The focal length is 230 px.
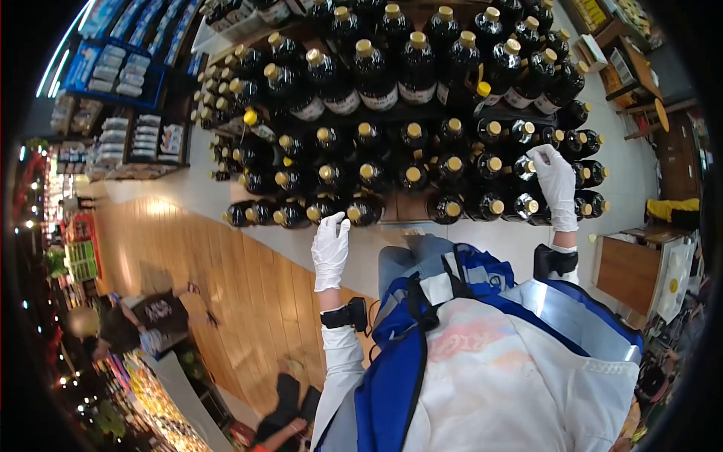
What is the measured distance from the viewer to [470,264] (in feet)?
1.544

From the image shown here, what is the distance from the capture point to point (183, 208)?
1.849 meters

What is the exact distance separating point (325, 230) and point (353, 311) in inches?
6.92

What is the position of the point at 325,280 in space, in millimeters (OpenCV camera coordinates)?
(-80, 113, 436)

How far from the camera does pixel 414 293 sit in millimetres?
475

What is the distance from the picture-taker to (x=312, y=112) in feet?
1.976

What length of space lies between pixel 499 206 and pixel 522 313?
1.084ft

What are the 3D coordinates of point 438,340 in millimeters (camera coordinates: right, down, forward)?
(89, 145, 247)

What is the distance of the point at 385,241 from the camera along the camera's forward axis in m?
1.473

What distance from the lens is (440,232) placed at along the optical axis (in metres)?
1.443

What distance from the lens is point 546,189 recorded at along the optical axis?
302 mm

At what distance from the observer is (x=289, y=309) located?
171.1 centimetres

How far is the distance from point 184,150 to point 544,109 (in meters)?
2.750

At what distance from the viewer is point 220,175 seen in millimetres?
778

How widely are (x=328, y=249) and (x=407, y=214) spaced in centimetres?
48.5

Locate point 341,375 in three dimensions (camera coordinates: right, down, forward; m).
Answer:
(-0.045, 0.280, 0.354)
